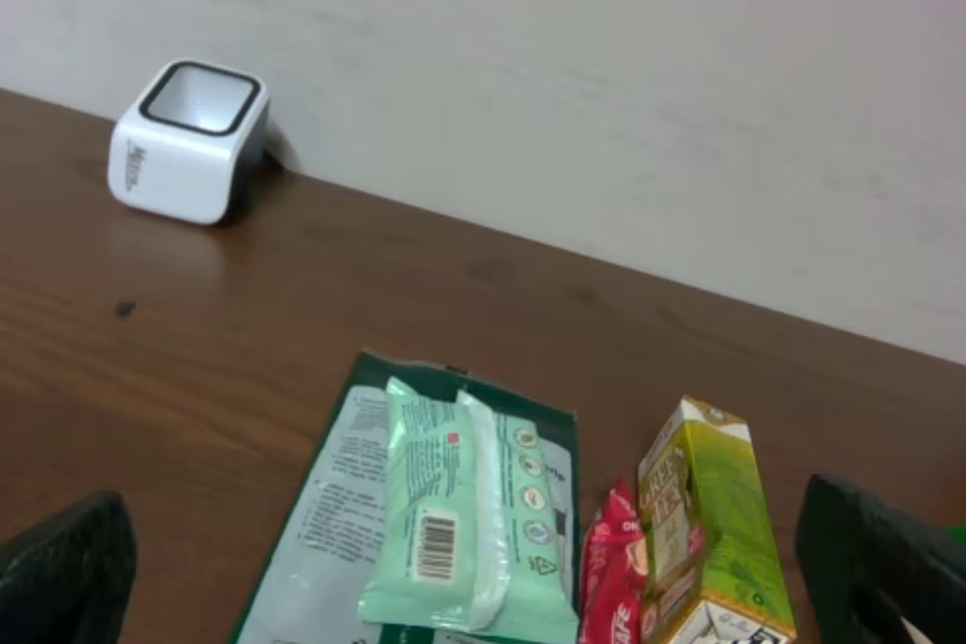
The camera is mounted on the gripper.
Operator: how do i move the hand so it points straight at the packet seen at (614, 566), left/right and up/down
Report lengths in centimeters. Reply in plain English.
Robot: Shift 7.2 centimeters right and 16.3 centimeters down.
Operator: What's the left-right separation from the fingertips to the pale green wipes pack seen at (466, 568), in centimeters? Reply in plain English.
Robot: Should be 0.4 centimeters right.
Operator: What's the approach-axis offset to the packet seen at (614, 566) from the fingertips, in centimeters? Reply in plain English.
Robot: Estimated 15.0 centimeters.
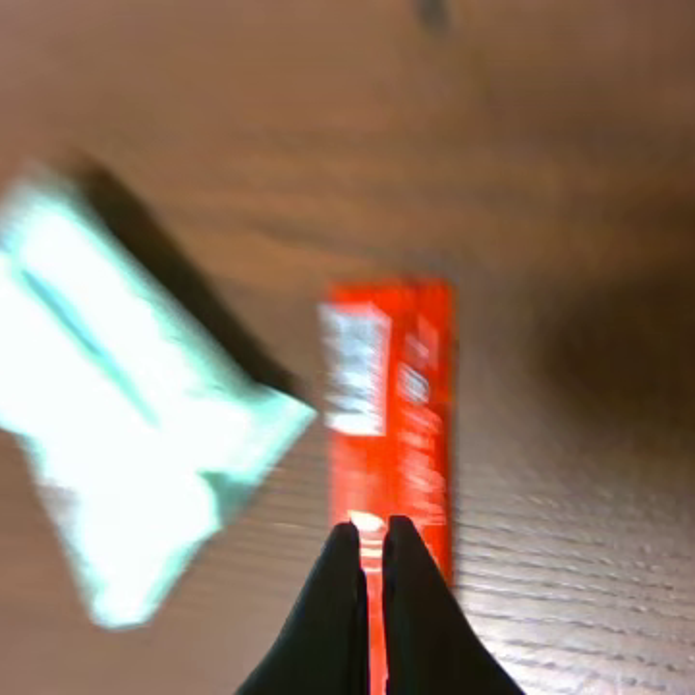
Operator: how do i move the hand so it points straight at the red stick packet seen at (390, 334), left/right and up/down
Report lengths in centimeters. Reply in plain English.
Robot: Shift 0.8 centimeters right and 0.1 centimeters up.
Operator: What's the approach-axis offset to the red stick packet from the fingertips, in centimeters? Reply in plain English.
Robot: Estimated 8.9 centimeters.
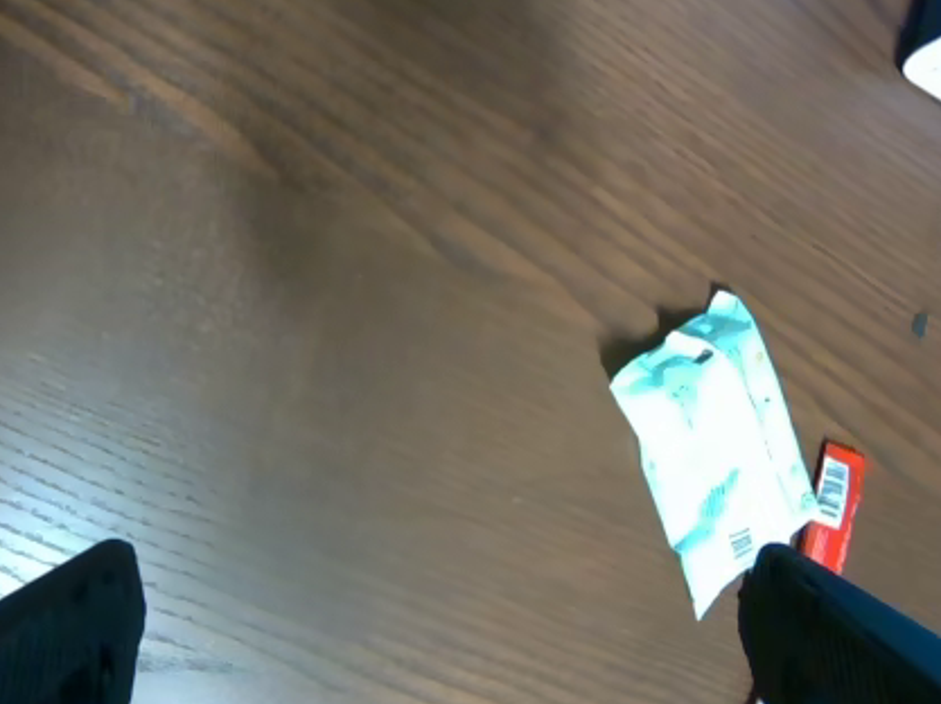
Operator: What's the approach-axis offset to the red packet seen at (845, 465) from the fingertips, in centimeters? Reply in plain English.
Robot: Estimated 23.6 centimeters.
